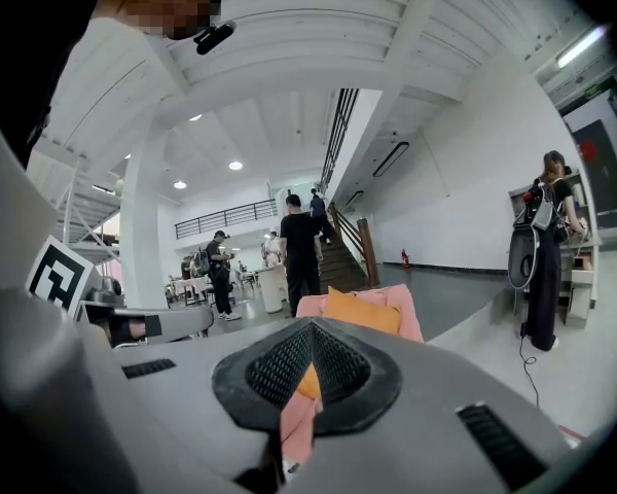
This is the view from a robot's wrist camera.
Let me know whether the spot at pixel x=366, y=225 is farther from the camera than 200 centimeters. yes
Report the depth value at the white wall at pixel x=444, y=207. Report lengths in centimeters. about 206.1 centimeters
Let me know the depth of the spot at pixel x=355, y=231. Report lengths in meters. about 3.358 meters
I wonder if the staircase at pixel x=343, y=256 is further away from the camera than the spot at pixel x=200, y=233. no
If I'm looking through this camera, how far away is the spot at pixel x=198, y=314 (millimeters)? about 129 millimeters
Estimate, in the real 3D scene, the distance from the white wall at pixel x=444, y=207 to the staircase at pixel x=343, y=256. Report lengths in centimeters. about 232.9 centimeters
